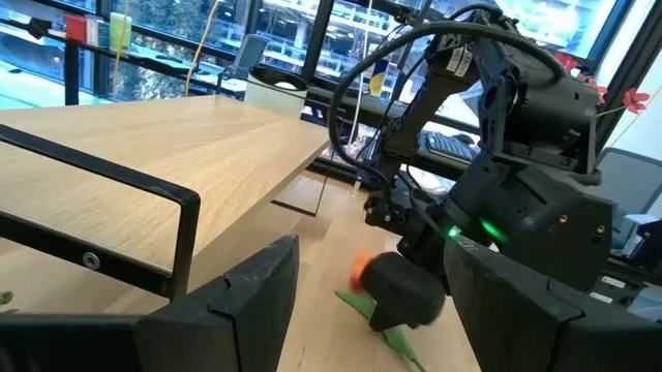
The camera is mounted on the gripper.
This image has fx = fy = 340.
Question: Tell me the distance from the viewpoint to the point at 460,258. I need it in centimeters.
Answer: 9.3

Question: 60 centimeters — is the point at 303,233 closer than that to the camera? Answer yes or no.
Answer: yes

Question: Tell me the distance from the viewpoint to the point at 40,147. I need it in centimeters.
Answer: 12.4

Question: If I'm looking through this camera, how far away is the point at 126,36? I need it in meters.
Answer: 2.000

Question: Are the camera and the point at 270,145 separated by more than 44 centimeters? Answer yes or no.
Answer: no

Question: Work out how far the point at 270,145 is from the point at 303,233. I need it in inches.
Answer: 7.6

